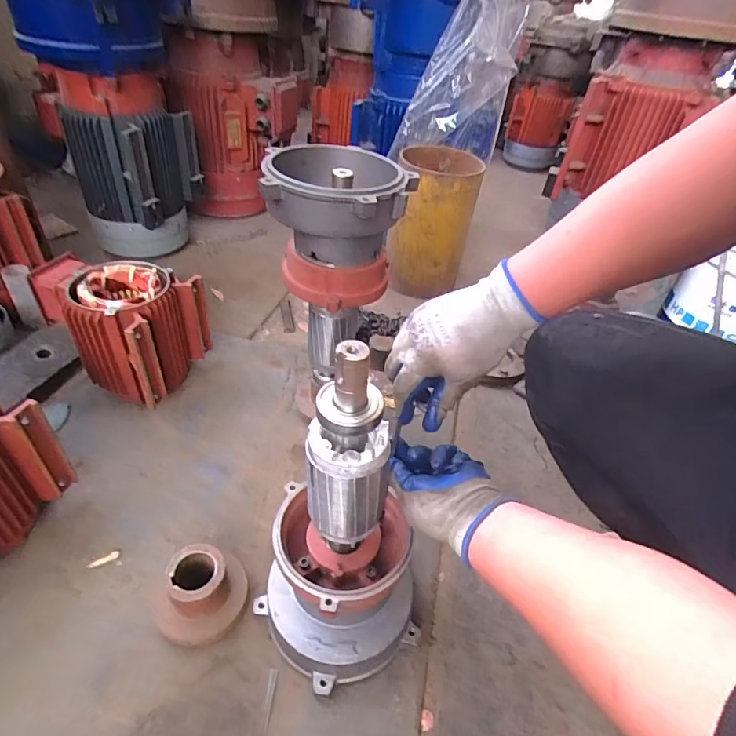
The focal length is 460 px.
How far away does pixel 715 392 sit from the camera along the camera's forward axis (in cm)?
42.5

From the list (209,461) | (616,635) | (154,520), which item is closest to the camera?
(616,635)

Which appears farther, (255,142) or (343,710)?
(255,142)

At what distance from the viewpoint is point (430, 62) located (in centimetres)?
115.7

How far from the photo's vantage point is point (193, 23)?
118.3cm

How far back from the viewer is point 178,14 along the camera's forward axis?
1143 mm

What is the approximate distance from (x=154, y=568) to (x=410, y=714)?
391 millimetres

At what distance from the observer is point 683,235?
356mm

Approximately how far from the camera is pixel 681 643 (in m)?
0.251

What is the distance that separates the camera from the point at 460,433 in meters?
0.884

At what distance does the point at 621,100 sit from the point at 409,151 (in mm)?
684

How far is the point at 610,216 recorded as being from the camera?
36.7 centimetres

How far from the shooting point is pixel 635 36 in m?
1.282

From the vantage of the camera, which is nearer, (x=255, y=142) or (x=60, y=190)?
(x=255, y=142)

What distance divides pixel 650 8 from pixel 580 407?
1.358m

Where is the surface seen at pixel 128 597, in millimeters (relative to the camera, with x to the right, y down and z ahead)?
(-323, 309, 625)

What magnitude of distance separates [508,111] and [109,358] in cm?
199.2

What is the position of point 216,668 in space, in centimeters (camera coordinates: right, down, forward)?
(-18.8, 37.1, 57.3)

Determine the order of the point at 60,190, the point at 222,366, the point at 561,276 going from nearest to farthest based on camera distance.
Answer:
1. the point at 561,276
2. the point at 222,366
3. the point at 60,190

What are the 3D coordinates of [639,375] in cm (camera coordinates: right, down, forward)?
(27.3, 0.8, 46.8)

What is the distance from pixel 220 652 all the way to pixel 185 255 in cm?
107.2

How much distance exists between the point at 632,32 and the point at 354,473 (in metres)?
1.534

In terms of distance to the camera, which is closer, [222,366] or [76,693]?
[76,693]
